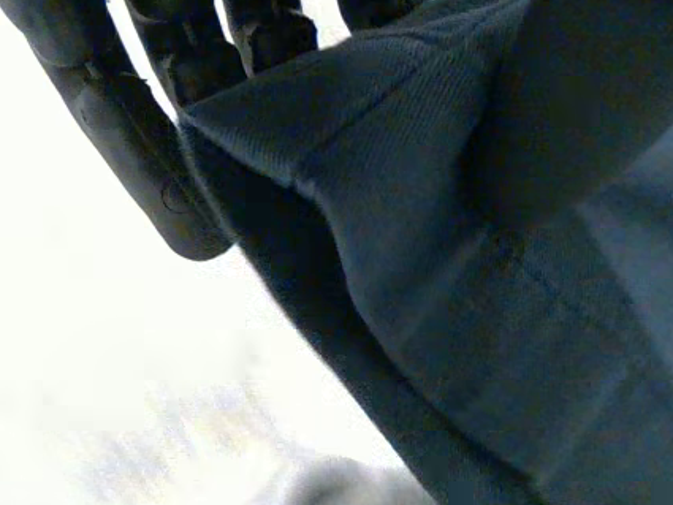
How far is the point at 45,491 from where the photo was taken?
0.569 meters

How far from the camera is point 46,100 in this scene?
20.78 inches

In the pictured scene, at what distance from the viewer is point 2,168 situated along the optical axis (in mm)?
525

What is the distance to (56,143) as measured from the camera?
1.755ft

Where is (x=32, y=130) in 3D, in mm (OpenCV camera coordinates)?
(-257, -103, 528)

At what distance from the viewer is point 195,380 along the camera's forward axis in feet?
1.966

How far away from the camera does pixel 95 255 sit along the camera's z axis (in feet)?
1.826

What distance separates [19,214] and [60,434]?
20.3 cm

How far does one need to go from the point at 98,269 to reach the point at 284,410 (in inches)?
8.97

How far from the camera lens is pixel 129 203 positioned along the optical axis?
0.558 metres

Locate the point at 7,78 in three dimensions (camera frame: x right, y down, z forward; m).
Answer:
(-0.272, -0.144, 0.517)

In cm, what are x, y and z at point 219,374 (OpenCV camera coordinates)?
(-11.4, 11.9, 60.6)

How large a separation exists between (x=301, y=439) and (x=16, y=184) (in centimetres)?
35.8

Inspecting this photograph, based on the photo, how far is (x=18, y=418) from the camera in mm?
555

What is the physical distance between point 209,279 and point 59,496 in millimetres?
243

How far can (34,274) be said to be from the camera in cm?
54.3

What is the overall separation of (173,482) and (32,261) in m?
0.248
